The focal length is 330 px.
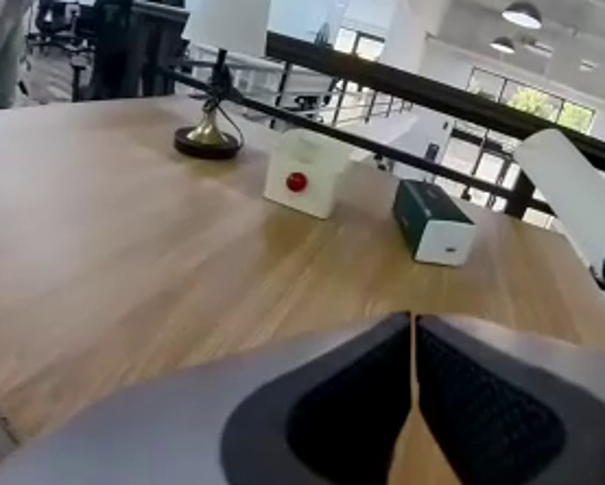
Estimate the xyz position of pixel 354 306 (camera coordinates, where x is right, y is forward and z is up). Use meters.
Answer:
(0.057, 0.383, -0.074)

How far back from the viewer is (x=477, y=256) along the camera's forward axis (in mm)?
523

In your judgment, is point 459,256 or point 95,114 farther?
point 95,114

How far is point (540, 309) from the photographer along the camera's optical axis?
41.4 centimetres

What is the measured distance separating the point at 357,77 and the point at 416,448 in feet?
2.83

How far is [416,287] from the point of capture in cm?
42.9

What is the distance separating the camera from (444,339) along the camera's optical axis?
0.304ft

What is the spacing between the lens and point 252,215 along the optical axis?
51.0 centimetres

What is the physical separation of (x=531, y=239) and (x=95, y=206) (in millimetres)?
803

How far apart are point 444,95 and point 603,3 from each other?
505.3cm

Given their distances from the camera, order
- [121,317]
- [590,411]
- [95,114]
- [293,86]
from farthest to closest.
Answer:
[293,86] → [95,114] → [121,317] → [590,411]

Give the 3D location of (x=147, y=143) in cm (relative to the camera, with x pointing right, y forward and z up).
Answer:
(-31.5, 64.4, 18.2)

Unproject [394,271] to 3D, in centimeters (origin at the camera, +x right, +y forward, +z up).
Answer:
(12.4, 45.2, -4.4)

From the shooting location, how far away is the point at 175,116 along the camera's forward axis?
81.6 centimetres

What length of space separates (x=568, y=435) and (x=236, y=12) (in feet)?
2.17

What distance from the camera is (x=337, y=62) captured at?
839 mm

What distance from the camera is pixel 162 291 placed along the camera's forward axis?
34.8 centimetres

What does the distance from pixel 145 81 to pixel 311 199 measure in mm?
1207

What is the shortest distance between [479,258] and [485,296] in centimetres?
10.9

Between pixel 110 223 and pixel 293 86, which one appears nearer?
pixel 110 223

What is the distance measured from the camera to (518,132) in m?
0.69

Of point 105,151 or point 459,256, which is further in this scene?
point 105,151

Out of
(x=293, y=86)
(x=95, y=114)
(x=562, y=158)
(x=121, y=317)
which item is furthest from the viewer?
(x=293, y=86)
